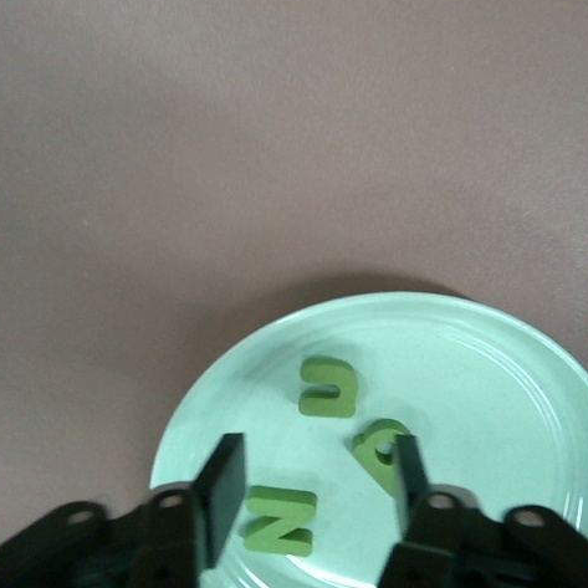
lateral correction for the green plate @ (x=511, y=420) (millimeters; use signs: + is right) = 82
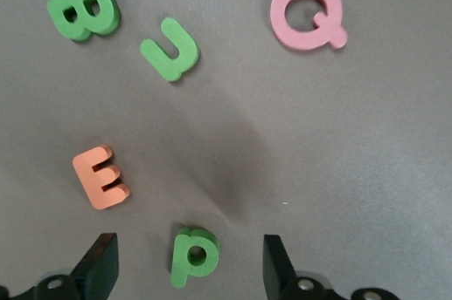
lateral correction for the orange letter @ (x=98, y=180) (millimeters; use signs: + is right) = -49
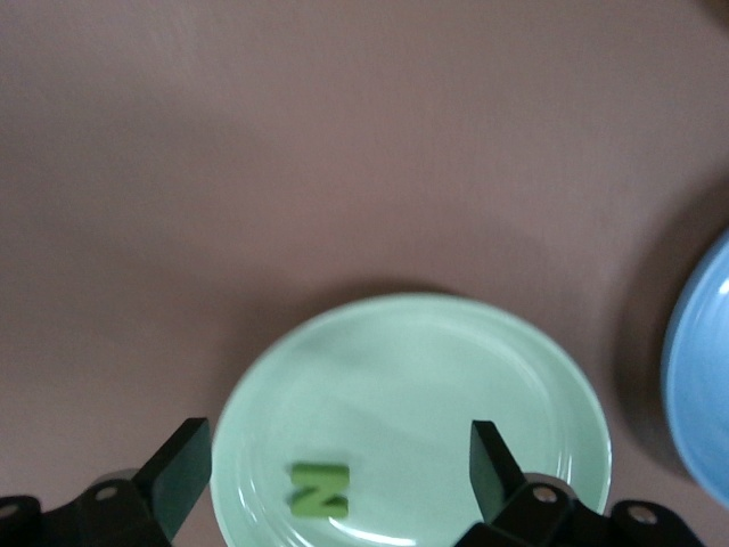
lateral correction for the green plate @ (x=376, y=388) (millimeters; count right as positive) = 14
